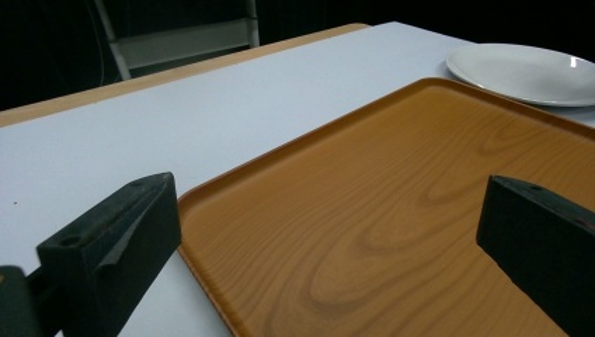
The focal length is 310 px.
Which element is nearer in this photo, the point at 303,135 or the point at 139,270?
the point at 139,270

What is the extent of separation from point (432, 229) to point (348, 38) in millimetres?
456

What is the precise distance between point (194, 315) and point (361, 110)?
0.821 ft

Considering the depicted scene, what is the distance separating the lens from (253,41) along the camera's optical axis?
6.015 ft

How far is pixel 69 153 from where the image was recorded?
0.964 ft

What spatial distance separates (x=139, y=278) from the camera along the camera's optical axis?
0.219ft

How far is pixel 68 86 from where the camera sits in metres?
1.40

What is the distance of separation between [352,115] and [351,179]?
92 millimetres

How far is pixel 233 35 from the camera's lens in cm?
175.7

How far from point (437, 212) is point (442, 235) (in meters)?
0.02

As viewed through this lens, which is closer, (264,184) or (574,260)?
(574,260)

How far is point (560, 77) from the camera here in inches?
15.96

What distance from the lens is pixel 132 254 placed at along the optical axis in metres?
0.06

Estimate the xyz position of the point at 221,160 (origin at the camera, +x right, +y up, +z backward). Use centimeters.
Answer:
(-7.2, 0.8, -28.6)

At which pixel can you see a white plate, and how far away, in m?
(526, 72), 0.427 m

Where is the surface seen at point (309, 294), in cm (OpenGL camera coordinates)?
(0.7, -7.5, -18.2)

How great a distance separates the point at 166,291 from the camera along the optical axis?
18.6 cm

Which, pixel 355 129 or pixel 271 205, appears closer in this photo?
pixel 271 205

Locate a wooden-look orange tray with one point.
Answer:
(393, 211)
